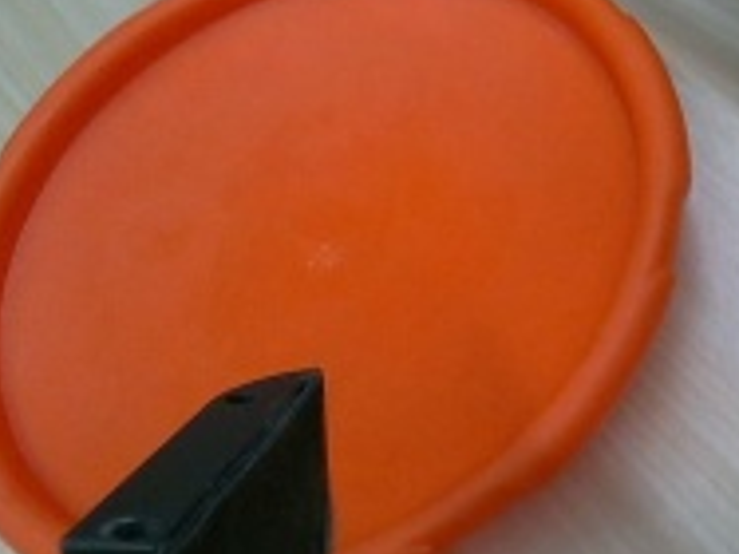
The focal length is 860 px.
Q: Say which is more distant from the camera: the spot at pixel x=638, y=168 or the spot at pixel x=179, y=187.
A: spot at pixel x=179, y=187
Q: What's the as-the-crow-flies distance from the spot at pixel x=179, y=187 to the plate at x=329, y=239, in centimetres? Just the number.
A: 3.9
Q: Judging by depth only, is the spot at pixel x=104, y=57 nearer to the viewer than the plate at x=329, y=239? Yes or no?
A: no
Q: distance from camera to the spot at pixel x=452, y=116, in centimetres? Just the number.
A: 18.6
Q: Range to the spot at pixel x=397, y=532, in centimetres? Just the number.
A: 13.3
